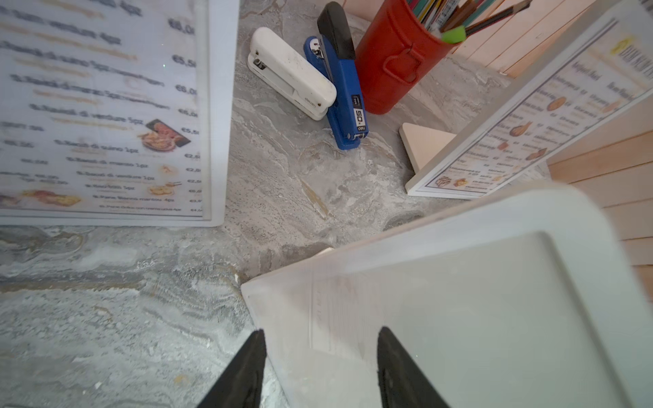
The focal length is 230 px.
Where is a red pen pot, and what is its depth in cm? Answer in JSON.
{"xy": [400, 51], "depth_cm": 24.5}
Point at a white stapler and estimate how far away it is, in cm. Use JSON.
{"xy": [277, 64], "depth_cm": 24.4}
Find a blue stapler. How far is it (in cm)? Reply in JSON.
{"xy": [330, 53], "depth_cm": 26.8}
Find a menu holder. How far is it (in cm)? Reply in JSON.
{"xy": [116, 114], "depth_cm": 10.8}
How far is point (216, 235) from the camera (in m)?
0.213
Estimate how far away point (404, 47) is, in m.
0.241
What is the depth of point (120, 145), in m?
0.122
